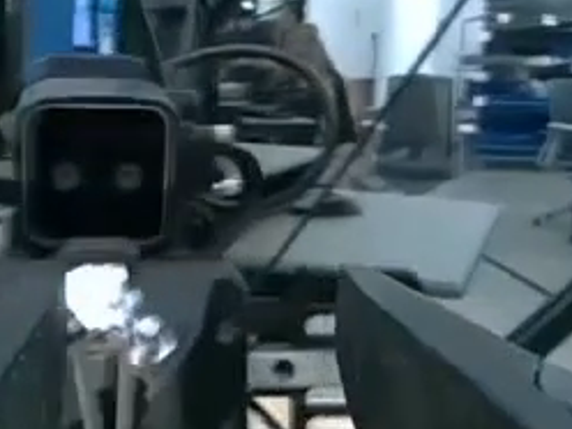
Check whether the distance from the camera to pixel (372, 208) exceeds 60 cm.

Yes

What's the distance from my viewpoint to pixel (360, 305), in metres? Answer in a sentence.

The camera is separated from pixel (360, 305) by 0.102 m.

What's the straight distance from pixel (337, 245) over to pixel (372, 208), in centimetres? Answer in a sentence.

distance from pixel (337, 245) to pixel (372, 208) is roughly 26.7 cm

